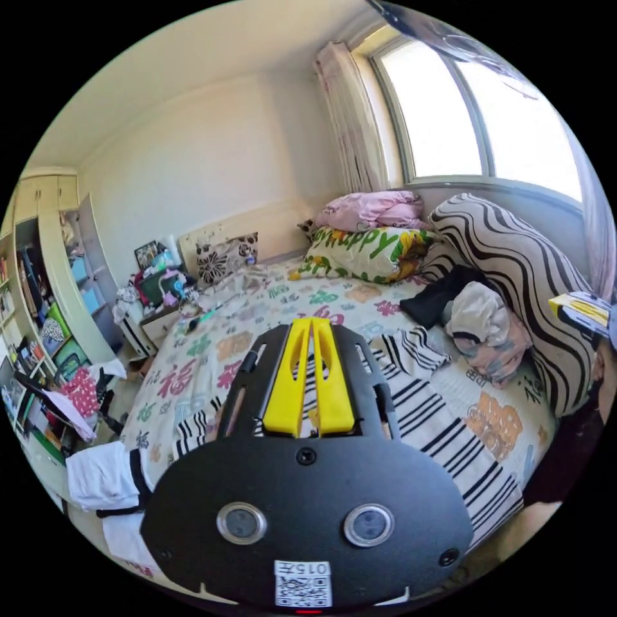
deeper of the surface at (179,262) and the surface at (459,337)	surface at (179,262)
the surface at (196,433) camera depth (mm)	422
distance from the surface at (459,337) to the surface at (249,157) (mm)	2447
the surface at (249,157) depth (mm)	1512
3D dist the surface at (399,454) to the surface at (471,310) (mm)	619
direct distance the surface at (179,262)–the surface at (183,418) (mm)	1880
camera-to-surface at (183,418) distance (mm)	473
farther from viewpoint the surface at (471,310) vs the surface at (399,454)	surface at (471,310)
